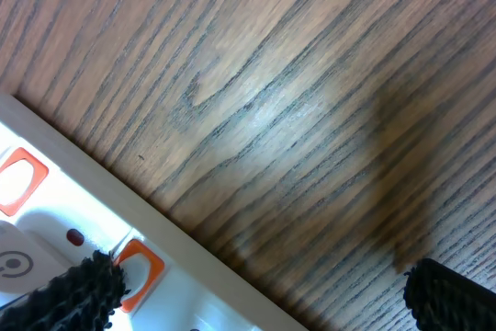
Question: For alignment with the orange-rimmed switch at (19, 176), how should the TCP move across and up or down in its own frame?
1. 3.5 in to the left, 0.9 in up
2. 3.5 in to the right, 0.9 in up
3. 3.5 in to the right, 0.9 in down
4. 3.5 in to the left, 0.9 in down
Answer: 1.

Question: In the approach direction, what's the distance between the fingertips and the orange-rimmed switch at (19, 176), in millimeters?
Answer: 22 mm

